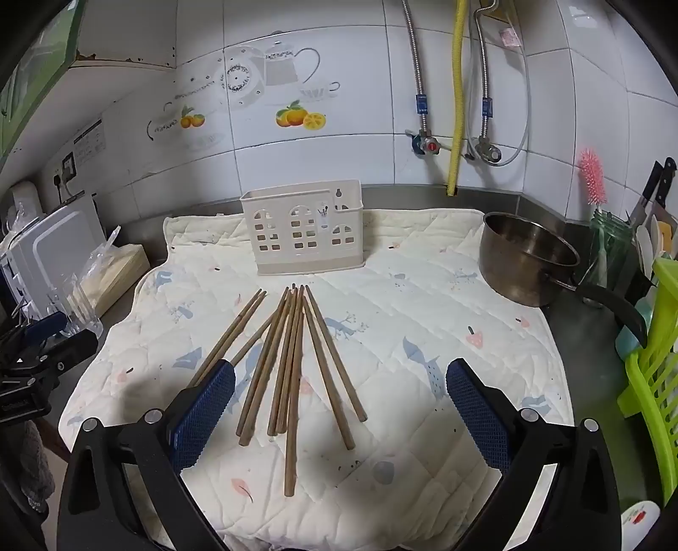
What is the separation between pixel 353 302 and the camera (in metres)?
0.376

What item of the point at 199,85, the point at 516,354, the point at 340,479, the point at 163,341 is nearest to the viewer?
the point at 340,479

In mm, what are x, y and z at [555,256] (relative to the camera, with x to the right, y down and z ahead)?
(399, -59, 355)

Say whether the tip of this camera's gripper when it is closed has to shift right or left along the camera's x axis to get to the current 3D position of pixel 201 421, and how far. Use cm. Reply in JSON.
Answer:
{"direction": "left", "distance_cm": 4.8}

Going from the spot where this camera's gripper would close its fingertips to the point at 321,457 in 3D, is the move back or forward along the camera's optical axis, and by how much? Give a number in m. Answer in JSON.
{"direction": "forward", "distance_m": 0.064}

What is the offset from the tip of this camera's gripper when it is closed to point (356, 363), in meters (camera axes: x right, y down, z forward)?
(0.019, 0.048, 0.154)

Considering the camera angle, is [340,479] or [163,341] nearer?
[340,479]

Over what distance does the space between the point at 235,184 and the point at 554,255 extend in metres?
0.667

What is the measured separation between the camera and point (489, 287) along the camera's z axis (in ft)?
1.236

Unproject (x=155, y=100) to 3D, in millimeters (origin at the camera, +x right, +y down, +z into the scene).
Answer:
(-428, -439, 371)

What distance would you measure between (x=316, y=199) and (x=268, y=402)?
0.287 meters

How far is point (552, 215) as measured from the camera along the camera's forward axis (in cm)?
37.2

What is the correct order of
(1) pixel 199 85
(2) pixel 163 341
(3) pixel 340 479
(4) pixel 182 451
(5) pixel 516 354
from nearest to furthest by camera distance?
(4) pixel 182 451, (3) pixel 340 479, (5) pixel 516 354, (2) pixel 163 341, (1) pixel 199 85

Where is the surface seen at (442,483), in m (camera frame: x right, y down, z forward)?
(0.087, 0.163, 0.160)

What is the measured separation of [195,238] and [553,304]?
0.733 meters

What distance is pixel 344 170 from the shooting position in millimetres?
498

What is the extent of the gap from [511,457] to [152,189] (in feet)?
2.476

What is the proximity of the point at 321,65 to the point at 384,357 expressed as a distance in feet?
1.714

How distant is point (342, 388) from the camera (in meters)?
0.259

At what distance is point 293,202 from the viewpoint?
0.378 metres

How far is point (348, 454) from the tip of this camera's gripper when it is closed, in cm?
12.7

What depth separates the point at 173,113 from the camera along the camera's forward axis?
15.82 inches

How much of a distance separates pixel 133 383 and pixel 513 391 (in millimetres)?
468

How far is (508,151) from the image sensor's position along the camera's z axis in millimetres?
435

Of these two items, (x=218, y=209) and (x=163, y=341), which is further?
(x=218, y=209)

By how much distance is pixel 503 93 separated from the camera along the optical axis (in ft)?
1.167

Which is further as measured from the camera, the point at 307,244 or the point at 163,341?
the point at 307,244
